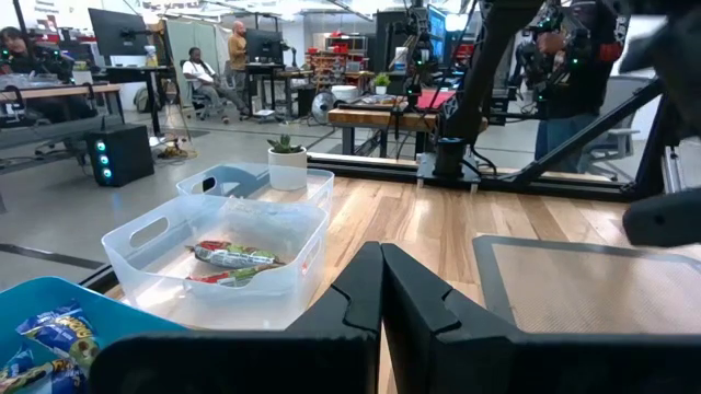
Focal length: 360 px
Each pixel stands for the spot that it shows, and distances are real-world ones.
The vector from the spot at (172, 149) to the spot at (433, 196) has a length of 347.4 cm.
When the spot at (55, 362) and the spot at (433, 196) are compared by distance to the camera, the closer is the spot at (55, 362).
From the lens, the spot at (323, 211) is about 42.7 cm away.
